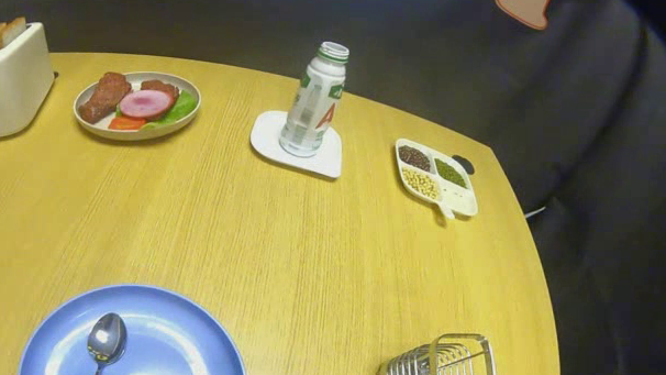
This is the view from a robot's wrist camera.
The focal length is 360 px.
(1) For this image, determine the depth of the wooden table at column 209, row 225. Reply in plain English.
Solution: Measured from the camera, the wooden table at column 209, row 225 is 15.8in away.
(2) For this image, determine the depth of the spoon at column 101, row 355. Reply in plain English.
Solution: Measured from the camera, the spoon at column 101, row 355 is 9.0in away.
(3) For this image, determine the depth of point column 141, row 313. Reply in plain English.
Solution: Measured from the camera, point column 141, row 313 is 11.0in away.
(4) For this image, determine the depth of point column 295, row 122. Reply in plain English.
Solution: Measured from the camera, point column 295, row 122 is 20.1in away.
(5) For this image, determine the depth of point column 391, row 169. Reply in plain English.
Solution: Measured from the camera, point column 391, row 169 is 24.0in away.
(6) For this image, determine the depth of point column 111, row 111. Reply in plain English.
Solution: Measured from the camera, point column 111, row 111 is 19.0in away.
